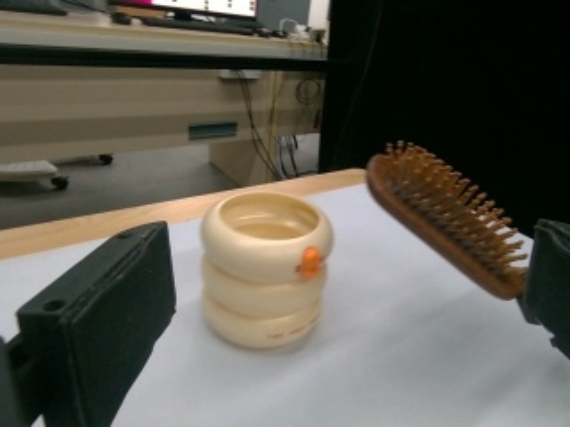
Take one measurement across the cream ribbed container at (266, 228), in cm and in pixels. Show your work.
Actual size ≈ 12.4 cm
Edge pixels: (267, 193), (267, 346)
Size in the image = 346 − 193 = 153 px
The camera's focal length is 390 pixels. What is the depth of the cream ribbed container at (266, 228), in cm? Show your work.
Distance = focal length × actual size ÷ size in the image = 390 × 12.4 ÷ 153 = 31.6 cm
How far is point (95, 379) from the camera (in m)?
0.064
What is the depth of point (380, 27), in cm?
137.8
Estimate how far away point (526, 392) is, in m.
0.301
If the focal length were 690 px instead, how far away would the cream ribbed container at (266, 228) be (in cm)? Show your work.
Distance = focal length × actual size ÷ size in the image = 690 × 12.4 ÷ 153 = 55.9 cm
